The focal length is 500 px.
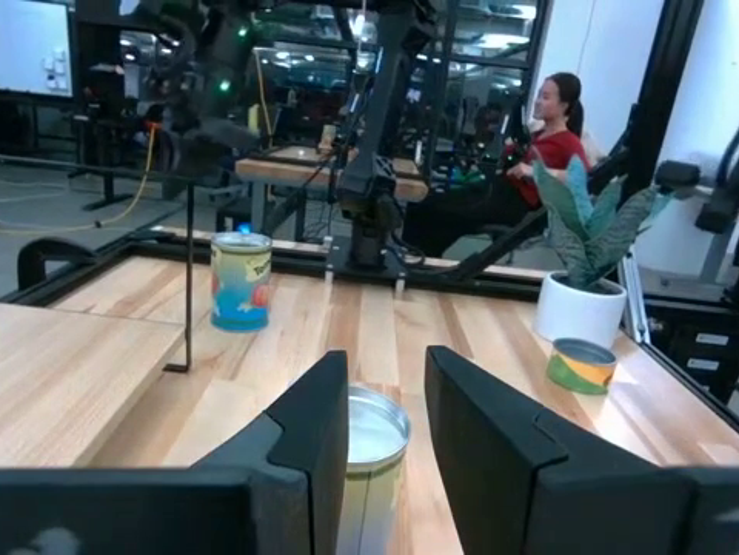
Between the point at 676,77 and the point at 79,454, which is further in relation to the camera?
the point at 676,77

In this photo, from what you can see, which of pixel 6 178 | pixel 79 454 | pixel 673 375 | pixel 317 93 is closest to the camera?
pixel 79 454

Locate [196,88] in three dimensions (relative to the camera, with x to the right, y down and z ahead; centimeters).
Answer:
(-17.8, -19.3, 50.1)

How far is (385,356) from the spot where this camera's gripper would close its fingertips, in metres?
0.436

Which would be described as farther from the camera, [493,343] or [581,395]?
[493,343]

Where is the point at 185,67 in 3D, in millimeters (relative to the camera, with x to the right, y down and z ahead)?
(-186, -211, 491)

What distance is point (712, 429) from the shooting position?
48.1cm

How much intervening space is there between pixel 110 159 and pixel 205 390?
346.1 cm

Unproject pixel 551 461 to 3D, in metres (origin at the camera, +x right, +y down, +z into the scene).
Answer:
(0.022, 0.022, 0.060)

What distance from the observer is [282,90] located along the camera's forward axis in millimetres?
3333

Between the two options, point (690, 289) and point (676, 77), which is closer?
point (676, 77)

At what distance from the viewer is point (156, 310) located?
1.889 feet

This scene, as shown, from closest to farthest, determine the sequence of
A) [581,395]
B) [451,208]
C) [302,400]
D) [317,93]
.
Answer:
1. [302,400]
2. [581,395]
3. [451,208]
4. [317,93]

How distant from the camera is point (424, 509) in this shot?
33.6 cm

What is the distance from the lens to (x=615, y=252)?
0.625 meters

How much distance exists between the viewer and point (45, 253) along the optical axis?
0.605 metres

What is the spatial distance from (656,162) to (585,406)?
40.3 centimetres

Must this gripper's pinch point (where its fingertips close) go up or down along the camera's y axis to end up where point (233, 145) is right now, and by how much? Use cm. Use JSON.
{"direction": "up", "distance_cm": 15.1}

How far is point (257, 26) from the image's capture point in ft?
1.733

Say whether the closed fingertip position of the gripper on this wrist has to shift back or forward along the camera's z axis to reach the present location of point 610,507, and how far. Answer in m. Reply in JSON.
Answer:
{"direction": "back", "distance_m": 0.064}

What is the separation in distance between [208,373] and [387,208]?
37.3cm

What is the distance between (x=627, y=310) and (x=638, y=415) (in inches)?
10.96

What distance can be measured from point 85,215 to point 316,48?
6.261 ft

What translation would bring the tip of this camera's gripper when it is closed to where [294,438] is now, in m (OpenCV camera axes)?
(-0.013, 0.001, -0.045)

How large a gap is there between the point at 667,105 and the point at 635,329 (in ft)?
0.999

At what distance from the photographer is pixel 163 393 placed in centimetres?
42.1

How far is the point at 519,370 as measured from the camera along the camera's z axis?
54.7cm
